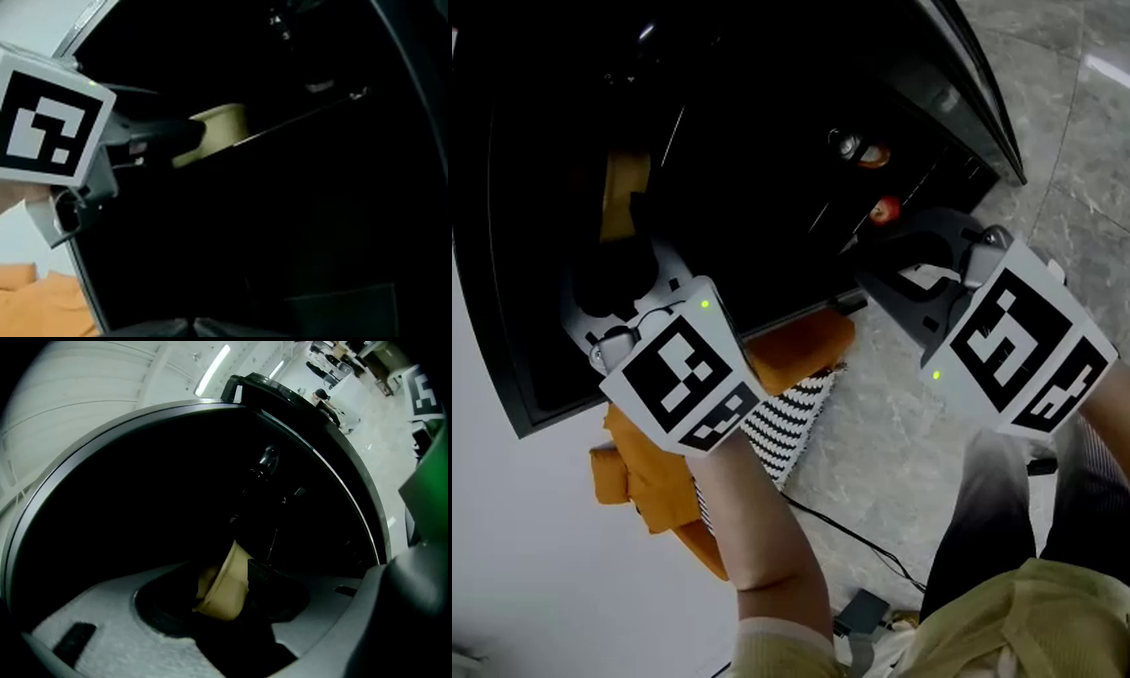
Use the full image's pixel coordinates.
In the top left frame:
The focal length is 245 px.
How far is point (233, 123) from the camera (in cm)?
24.2
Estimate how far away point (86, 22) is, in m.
0.188
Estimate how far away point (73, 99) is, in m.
0.122
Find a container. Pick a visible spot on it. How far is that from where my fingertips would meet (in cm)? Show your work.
Where the fingertips would meet: pixel (175, 310), depth ≈ 10.7 cm
Container: pixel (219, 123), depth ≈ 24.1 cm
Forward = object depth - fingertip depth = 24.1 - 10.7 = 13.4 cm
Right of the fingertips ≈ 3.6 cm
Down from the fingertips ≈ -12.5 cm
Distance = sqrt(forward^2 + right^2 + down^2) = sqrt(13.4^2 + 3.6^2 + (-12.5)^2) = 18.7 cm
